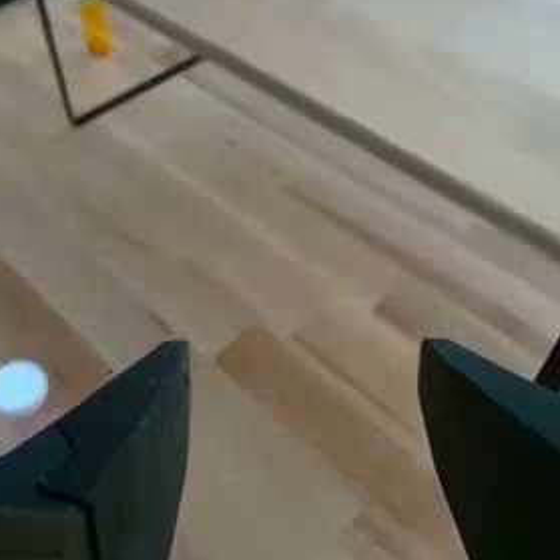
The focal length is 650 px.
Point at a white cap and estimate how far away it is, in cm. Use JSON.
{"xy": [21, 382], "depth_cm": 30.4}
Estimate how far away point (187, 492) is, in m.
0.331
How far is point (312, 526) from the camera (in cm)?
31.9
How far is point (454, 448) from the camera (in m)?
0.091
